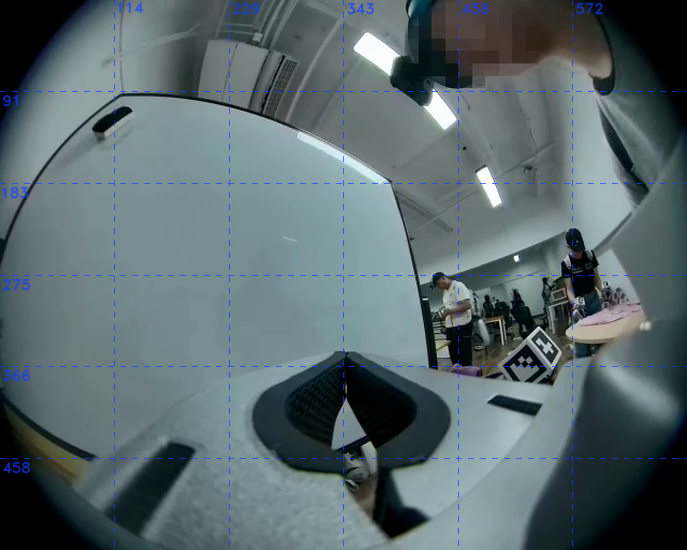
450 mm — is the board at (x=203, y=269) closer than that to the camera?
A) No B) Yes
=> B) Yes
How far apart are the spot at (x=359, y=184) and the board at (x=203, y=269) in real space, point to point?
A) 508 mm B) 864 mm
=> A) 508 mm
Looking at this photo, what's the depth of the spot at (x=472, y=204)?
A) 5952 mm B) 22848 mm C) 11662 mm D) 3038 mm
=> D) 3038 mm
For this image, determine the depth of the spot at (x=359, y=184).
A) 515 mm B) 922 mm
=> A) 515 mm
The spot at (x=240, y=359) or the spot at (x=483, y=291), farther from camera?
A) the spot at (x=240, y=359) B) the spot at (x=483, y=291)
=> B) the spot at (x=483, y=291)
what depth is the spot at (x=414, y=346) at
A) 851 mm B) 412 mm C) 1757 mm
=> B) 412 mm
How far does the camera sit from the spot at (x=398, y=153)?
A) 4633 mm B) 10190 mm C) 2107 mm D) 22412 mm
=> C) 2107 mm
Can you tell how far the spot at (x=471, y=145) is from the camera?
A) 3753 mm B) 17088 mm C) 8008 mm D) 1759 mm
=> D) 1759 mm
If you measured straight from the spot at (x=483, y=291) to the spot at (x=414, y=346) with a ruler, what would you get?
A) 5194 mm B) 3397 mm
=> A) 5194 mm
